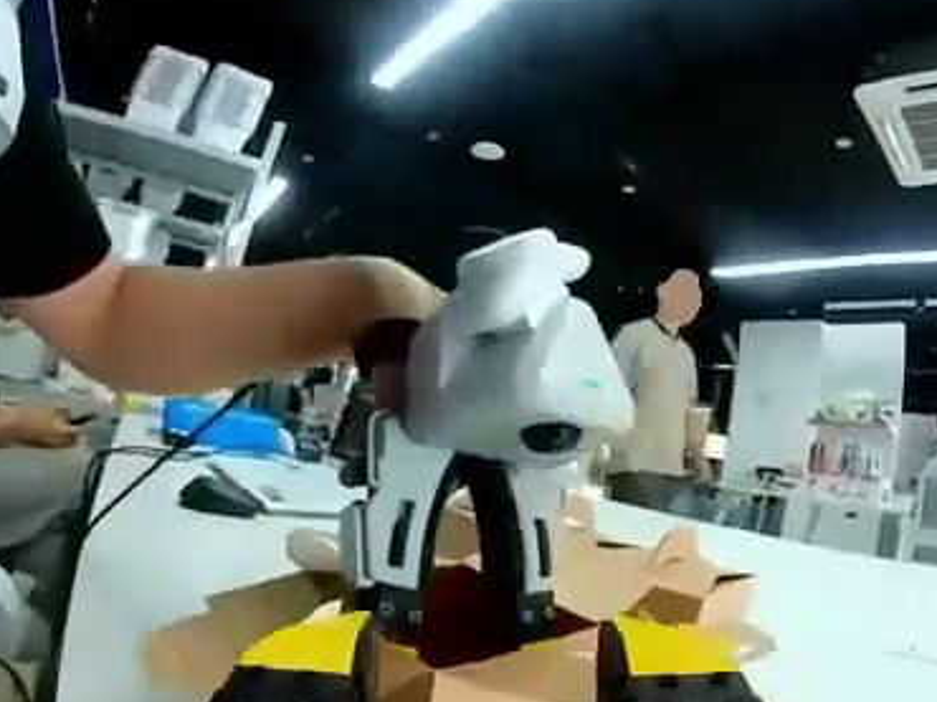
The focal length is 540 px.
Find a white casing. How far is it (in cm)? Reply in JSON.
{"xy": [512, 356], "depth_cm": 17.8}
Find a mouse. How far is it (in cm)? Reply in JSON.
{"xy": [213, 495], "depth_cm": 55.0}
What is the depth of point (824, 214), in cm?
293.2
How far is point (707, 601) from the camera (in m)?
0.27
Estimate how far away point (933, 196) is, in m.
2.23
